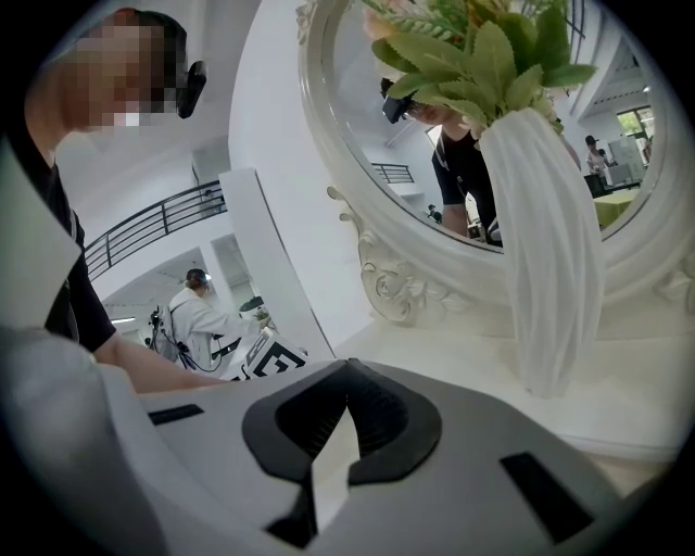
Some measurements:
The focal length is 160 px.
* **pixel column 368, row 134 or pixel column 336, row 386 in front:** Pixel column 336, row 386.
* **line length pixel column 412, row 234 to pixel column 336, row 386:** 197 mm.
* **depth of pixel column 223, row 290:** 2394 mm.
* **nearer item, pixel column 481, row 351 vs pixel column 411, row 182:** Pixel column 481, row 351.
